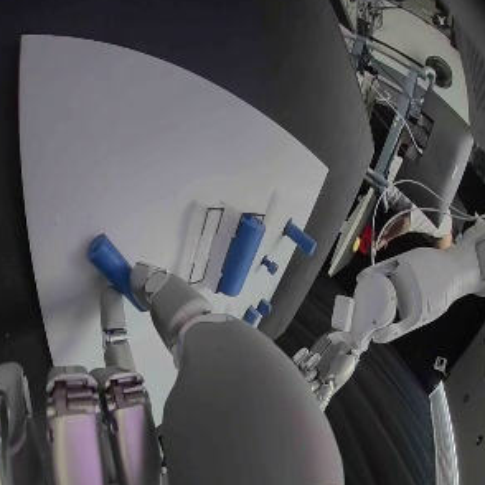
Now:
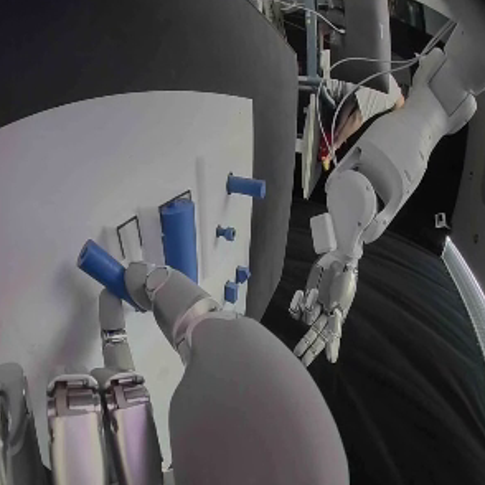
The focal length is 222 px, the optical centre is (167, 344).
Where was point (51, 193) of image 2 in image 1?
[175, 145]
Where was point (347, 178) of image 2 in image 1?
[378, 280]
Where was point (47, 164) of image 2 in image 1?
[183, 119]
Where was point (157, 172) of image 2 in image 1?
[246, 184]
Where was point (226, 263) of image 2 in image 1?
[259, 290]
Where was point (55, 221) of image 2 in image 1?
[168, 169]
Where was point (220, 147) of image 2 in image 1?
[292, 193]
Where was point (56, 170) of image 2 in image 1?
[186, 130]
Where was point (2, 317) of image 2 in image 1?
[93, 216]
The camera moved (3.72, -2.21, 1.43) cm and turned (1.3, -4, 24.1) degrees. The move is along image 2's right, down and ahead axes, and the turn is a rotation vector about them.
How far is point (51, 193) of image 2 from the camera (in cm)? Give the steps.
In image 1: (175, 145)
Lens distortion: too large to triangulate
Depth by eye ≈ 10.2 cm
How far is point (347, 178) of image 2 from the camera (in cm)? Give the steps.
In image 1: (378, 280)
Lens distortion: too large to triangulate
Depth by eye ≈ 22.8 cm
